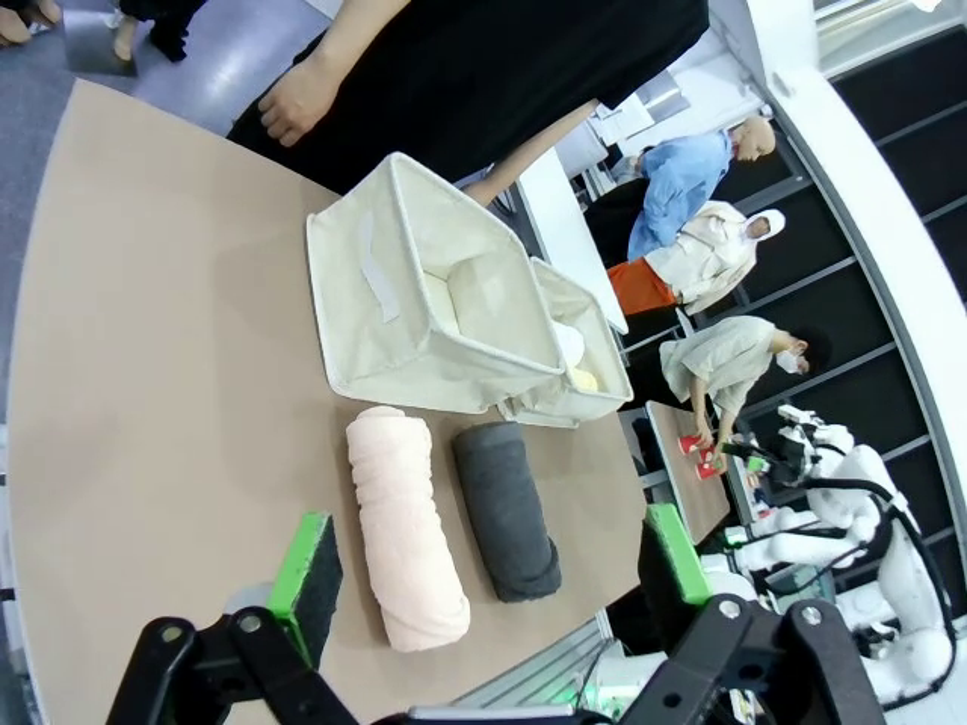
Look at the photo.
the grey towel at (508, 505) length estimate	0.20 m
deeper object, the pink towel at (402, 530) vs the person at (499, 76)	the person
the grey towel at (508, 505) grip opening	0.08 m
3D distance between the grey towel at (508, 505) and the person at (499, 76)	0.52 m
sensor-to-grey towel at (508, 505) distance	0.58 m
